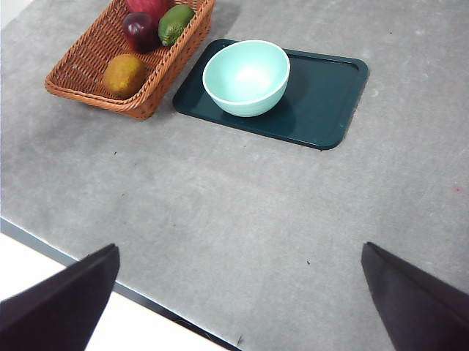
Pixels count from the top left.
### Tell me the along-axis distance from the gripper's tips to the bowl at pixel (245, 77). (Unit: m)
0.41 m

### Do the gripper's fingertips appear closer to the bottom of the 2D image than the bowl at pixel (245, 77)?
yes

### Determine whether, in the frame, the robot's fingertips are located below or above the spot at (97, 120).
below

